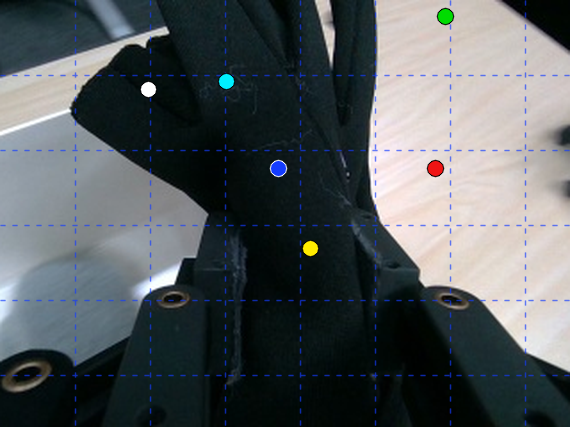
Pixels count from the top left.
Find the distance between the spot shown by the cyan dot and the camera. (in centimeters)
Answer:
~9.5 cm
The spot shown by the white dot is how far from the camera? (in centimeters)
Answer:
~10.4 cm
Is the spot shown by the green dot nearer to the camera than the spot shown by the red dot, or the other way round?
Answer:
the spot shown by the red dot
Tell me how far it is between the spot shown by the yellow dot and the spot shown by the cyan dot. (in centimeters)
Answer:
~4.6 cm
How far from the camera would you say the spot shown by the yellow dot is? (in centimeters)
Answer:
~8.7 cm
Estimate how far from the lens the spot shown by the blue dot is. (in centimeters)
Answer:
~9.2 cm
